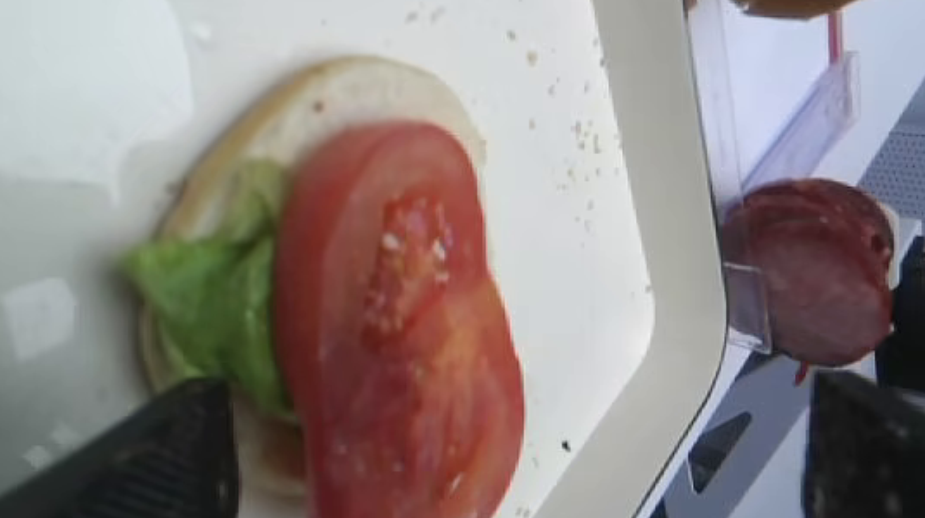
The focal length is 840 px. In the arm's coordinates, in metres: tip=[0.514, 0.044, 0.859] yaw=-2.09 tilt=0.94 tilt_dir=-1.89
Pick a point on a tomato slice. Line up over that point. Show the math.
Tomato slice: at (398, 360)
Spot straight below the gripper: (335, 372)
Gap right in the picture ≈ 0.015 m
Gap up in the picture ≈ -0.003 m
Picture right, in the arm's axes = (cos(yaw), sin(yaw)) = (cos(-2.09), sin(-2.09)) = (-0.496, -0.868)
Picture up, in the arm's axes = (-sin(yaw), cos(yaw)) = (0.868, -0.496)
Move = gap right × picture right + gap up × picture up = 0.015 × (-0.496, -0.868) + (-0.003) × (0.868, -0.496) = (-0.010, -0.012) m
Goal = tip + move = (0.514, 0.044) + (-0.010, -0.012) = (0.504, 0.032) m
Distance to move = √((-0.010)² + (-0.012)²) = 0.016 m
Lined up already (within 0.02 m)? 0.016 < 0.02, so yes
